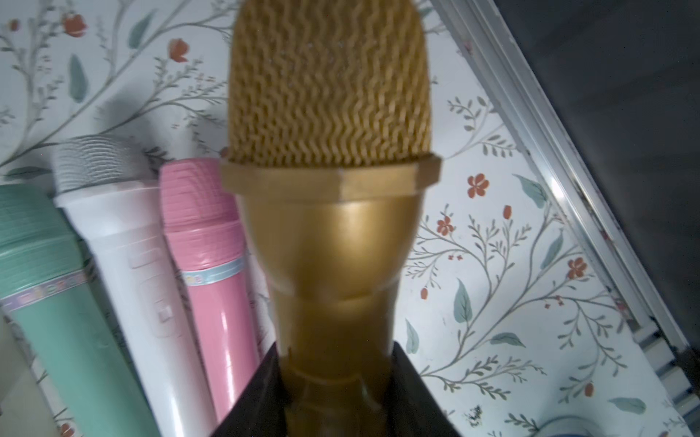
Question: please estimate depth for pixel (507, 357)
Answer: approx. 0.193 m

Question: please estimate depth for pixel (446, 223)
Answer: approx. 0.185 m

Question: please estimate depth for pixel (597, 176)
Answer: approx. 0.227 m

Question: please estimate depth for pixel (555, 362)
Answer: approx. 0.193 m

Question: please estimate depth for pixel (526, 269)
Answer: approx. 0.187 m

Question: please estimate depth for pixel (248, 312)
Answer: approx. 0.168 m

